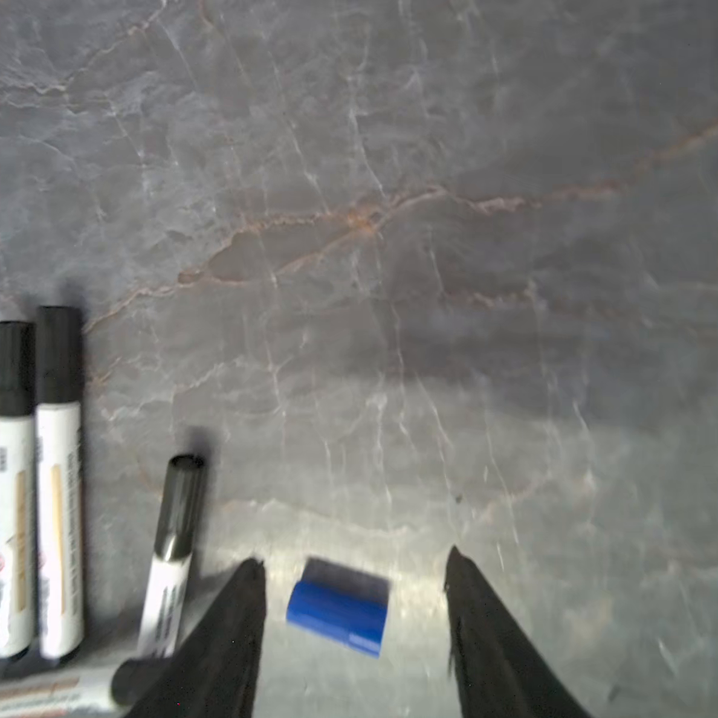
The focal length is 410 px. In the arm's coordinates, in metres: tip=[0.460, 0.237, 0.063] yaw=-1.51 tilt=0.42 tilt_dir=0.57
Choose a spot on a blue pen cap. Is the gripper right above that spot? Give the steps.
Blue pen cap: pixel (338, 608)
Spot straight below the gripper: (382, 488)
Gap right in the image ≈ -0.016 m
Gap up in the image ≈ -0.042 m
Image right, in the arm's axes = (cos(yaw), sin(yaw)) = (cos(-1.51), sin(-1.51)) = (0.061, -0.998)
Image up, in the arm's axes = (-sin(yaw), cos(yaw)) = (0.998, 0.061)
Move = gap right * image right + gap up * image up = -0.016 * (0.061, -0.998) + (-0.042) * (0.998, 0.061) = (-0.043, 0.013) m
Goal = tip + move = (0.460, 0.237) + (-0.043, 0.013) = (0.417, 0.250) m
Length of the move = sqrt((-0.043)^2 + 0.013^2) = 0.045 m
Lined up (within 0.02 m)? 0.045 >= 0.02, so no
